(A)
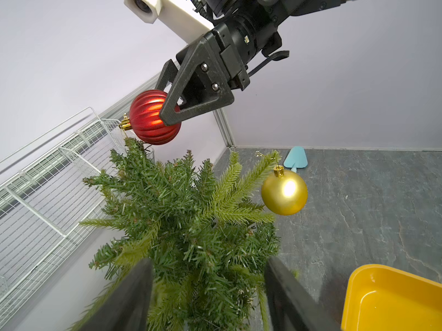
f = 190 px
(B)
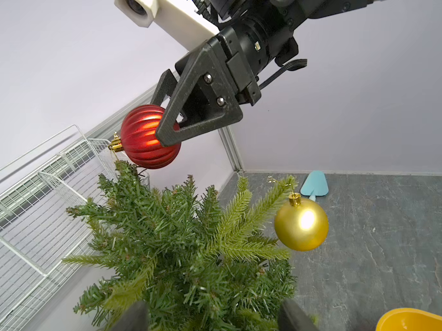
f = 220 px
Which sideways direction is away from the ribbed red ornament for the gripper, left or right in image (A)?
right
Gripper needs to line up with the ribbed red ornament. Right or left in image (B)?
left
